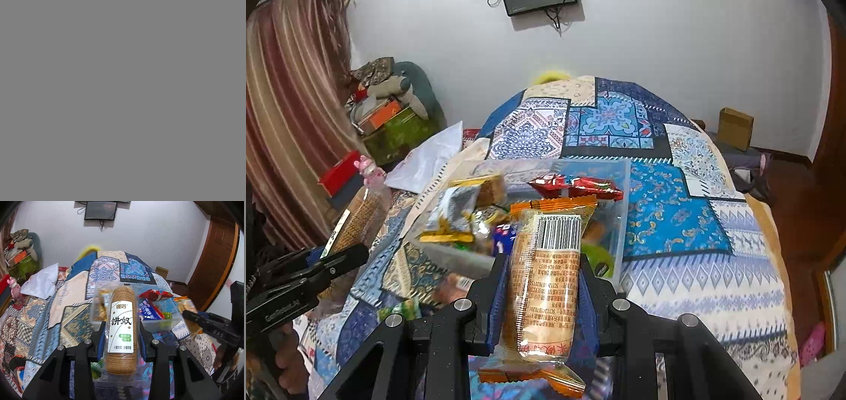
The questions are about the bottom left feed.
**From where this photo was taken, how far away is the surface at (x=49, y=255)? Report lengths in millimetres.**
Depth: 1029 millimetres.

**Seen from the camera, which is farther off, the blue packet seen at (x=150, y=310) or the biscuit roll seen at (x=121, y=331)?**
The blue packet.

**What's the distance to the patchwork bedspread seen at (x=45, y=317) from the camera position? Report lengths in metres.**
About 0.282 metres from the camera.

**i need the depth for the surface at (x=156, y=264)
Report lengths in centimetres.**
The camera is 152.2 centimetres from the surface at (x=156, y=264).

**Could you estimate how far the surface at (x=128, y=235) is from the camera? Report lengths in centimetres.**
It's about 111.3 centimetres away.

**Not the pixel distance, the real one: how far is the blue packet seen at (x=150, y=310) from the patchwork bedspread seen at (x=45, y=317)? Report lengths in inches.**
Around 15.5 inches.

